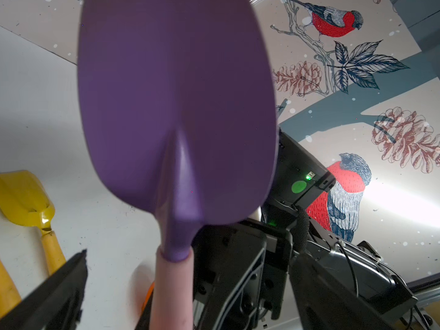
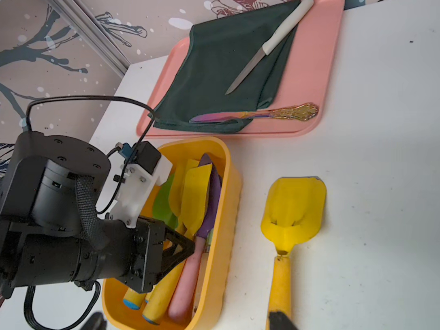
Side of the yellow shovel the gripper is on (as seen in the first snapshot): right
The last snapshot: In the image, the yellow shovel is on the right.
